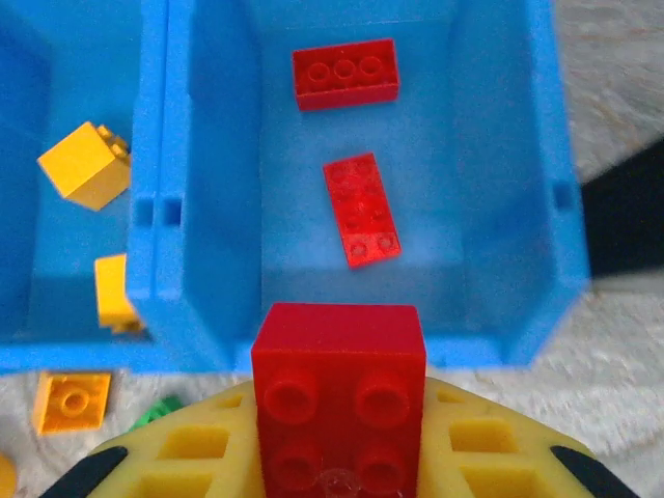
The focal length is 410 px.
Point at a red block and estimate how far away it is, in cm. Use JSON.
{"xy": [339, 367], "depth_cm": 6.6}
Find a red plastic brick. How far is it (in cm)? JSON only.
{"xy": [365, 222], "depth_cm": 23.7}
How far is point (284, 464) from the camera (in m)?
0.07
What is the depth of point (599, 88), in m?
0.26
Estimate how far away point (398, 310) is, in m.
0.08
